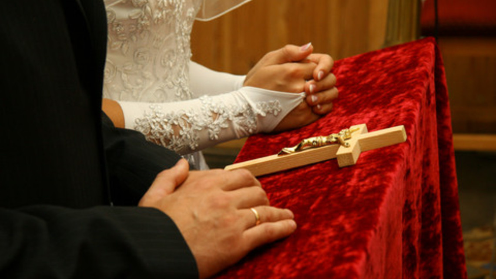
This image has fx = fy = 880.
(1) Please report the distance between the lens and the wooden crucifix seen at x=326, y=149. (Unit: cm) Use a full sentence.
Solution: The z-distance from the camera to the wooden crucifix seen at x=326, y=149 is 107.7cm.
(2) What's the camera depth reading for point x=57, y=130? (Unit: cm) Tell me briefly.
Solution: The range from the camera to point x=57, y=130 is 93.6cm.
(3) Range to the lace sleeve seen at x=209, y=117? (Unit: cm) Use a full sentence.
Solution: From where the picture was taken, the lace sleeve seen at x=209, y=117 is about 134.0cm away.
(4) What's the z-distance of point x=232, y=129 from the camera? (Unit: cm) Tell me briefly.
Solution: Point x=232, y=129 has a depth from the camera of 134.3cm.
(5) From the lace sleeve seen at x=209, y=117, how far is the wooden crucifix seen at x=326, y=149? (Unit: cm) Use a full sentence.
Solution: A straight line from the lace sleeve seen at x=209, y=117 to the wooden crucifix seen at x=326, y=149 would be 30.8cm long.
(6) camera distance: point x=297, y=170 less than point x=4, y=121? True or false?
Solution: False
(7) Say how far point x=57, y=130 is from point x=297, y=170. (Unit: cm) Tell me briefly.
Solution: The real-world distance between point x=57, y=130 and point x=297, y=170 is approximately 30.6cm.
